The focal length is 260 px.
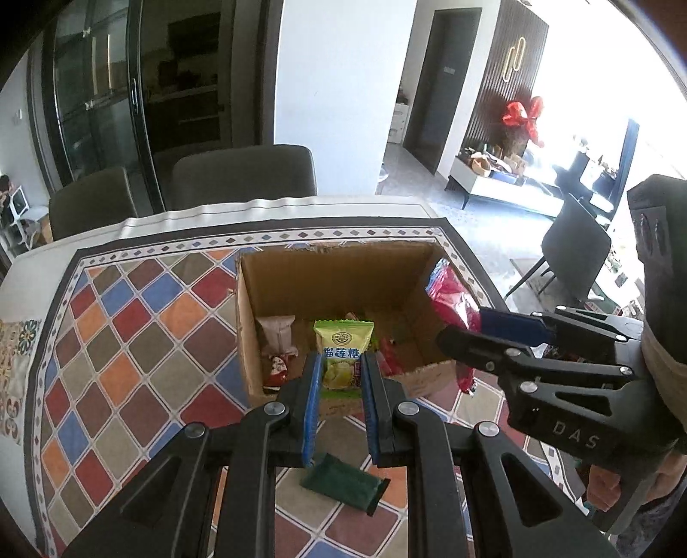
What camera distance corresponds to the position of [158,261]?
42.7 centimetres

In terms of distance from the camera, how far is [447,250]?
0.550 m

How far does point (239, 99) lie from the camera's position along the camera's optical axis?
3.420 ft

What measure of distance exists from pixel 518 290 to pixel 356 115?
1.580 meters

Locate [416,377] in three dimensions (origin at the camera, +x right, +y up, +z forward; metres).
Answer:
(0.064, -0.072, 0.209)

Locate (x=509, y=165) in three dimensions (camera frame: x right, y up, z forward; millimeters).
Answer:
(1647, 1237, 1976)

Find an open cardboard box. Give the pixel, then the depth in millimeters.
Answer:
[331,275], 302 millimeters

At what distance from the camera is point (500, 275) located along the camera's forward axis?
1.676m

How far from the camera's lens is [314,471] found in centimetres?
25.3

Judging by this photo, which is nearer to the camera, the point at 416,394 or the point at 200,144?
the point at 416,394

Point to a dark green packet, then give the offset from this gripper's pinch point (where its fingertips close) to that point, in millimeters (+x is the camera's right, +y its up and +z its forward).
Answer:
[344,483], offset (5, -182, 112)

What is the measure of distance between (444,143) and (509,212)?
1.038 meters

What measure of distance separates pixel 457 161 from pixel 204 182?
2.315m

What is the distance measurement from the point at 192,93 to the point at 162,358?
3.137m

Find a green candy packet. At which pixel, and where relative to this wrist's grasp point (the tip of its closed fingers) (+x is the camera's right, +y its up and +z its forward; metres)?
(342, 356), offset (0.001, 0.004, -0.006)

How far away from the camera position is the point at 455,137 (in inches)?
82.80

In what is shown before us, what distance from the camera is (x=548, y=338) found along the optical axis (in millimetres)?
118

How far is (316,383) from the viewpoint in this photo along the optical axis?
0.317 ft

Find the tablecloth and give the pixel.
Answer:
[112,369]

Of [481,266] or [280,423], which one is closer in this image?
[280,423]

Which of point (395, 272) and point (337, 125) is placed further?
point (337, 125)
